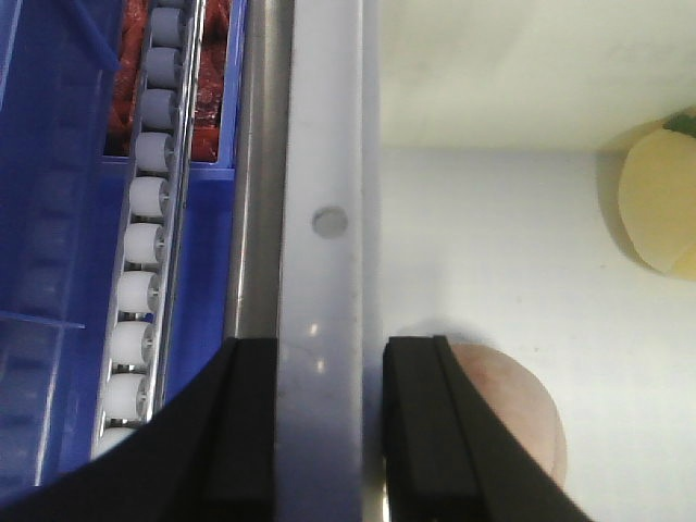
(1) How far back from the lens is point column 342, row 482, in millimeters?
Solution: The camera is 82 mm from point column 342, row 482.
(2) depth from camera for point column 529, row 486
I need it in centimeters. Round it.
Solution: The camera is 7 cm from point column 529, row 486.
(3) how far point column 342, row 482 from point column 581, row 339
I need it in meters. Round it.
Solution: Somewhere around 0.26 m.
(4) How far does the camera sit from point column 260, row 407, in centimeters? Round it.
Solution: Roughly 9 cm.
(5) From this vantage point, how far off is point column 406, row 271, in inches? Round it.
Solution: Looks like 11 in.
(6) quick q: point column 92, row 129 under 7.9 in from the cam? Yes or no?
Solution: no
